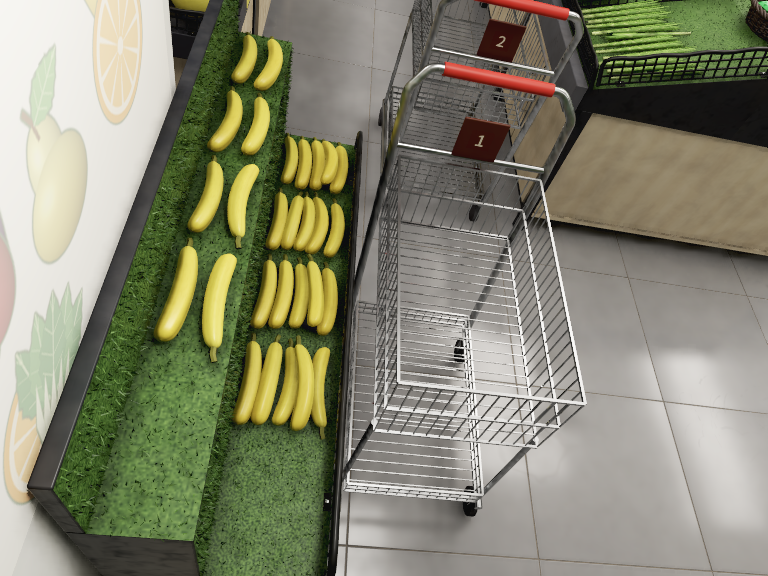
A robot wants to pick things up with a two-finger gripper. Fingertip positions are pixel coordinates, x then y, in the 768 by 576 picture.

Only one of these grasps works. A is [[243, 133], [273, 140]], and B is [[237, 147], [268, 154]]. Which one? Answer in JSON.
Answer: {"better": "A", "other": "off_balance"}

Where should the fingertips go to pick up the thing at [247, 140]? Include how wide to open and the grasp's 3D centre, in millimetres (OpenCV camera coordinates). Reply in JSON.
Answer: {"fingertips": [[247, 127], [273, 132]], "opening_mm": 50, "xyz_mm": [-245, -313, 1171]}

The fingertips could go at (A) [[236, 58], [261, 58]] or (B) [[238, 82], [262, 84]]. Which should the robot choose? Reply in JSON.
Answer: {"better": "A", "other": "finger_hits_object"}

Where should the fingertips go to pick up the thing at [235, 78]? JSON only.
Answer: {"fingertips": [[236, 60], [260, 65]]}

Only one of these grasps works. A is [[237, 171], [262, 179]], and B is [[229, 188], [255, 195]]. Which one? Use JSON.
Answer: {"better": "B", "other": "off_balance"}

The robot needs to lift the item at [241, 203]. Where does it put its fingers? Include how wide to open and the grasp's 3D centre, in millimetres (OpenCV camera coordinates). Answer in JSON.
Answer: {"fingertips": [[224, 206], [249, 209]], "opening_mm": 43, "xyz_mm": [-259, -141, 1041]}

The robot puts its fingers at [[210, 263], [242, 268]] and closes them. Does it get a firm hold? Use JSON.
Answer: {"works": false, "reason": "off_balance"}

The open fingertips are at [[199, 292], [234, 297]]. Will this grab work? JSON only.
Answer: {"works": true}

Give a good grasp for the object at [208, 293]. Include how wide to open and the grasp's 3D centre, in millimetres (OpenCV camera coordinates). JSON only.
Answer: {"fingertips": [[196, 306], [231, 310]], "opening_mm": 53, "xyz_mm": [-262, 32, 914]}

